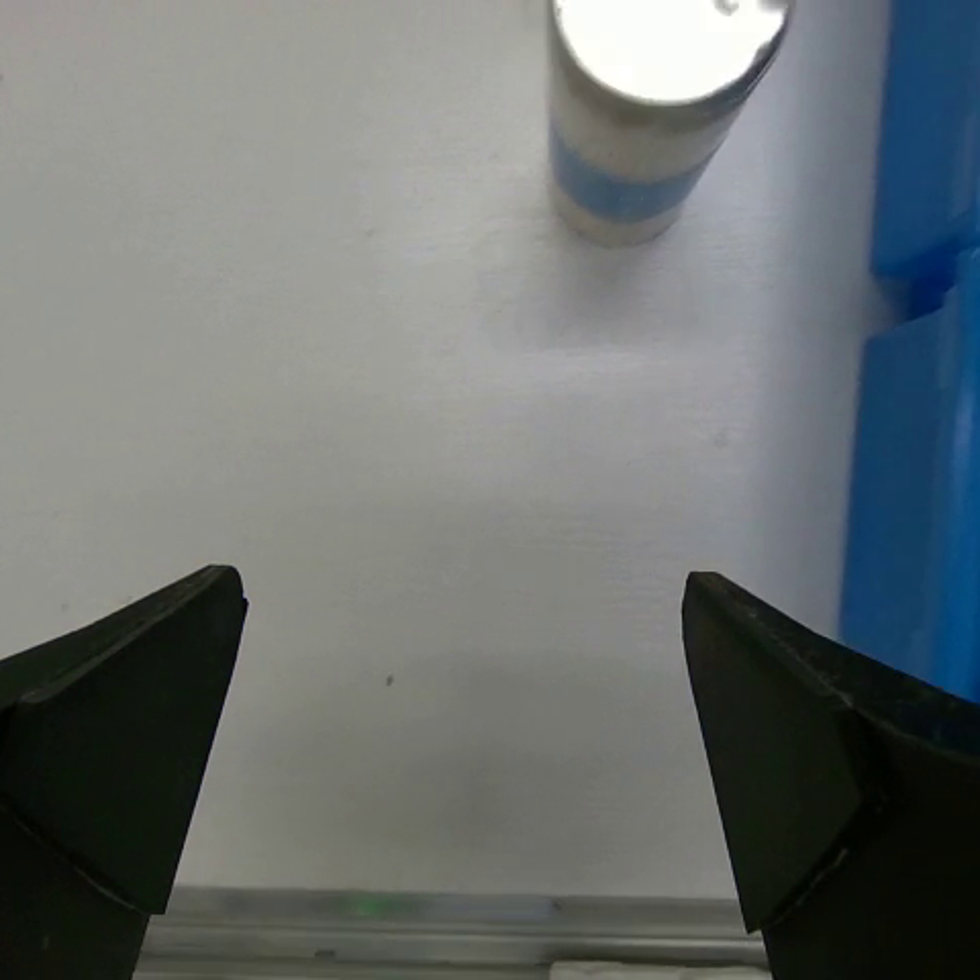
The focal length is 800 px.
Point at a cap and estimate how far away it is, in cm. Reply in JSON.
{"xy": [658, 52], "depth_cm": 18.6}
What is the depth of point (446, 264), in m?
0.341
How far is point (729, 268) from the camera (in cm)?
33.2
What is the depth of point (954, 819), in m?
0.062
